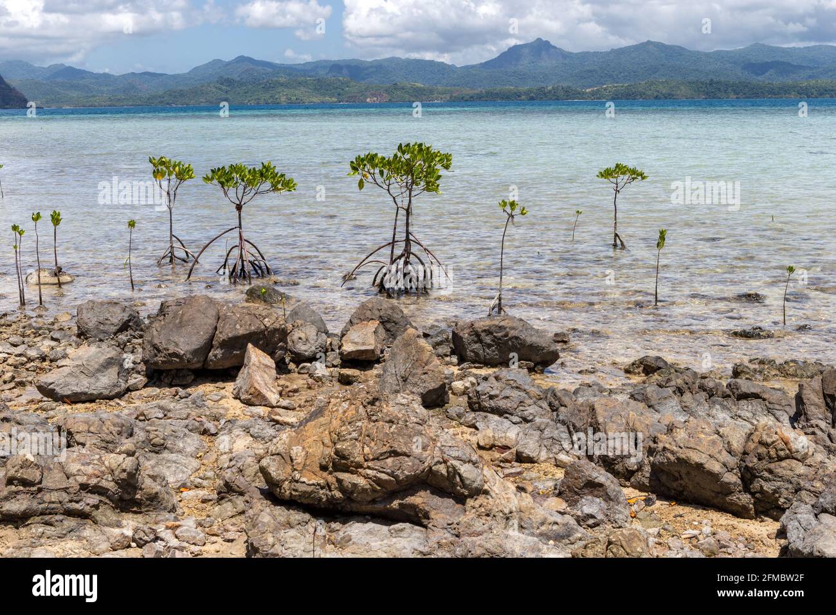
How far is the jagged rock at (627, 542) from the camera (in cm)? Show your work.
Endpoints: (606, 542), (648, 542)
Physical span ≈ 34.7 cm
Span in the image = 648 - 606 = 42 px
Focal length ≈ 770 px
Depth = focal length * physical span / span in the image = 770 * 34.7 / 42 = 636.2 cm
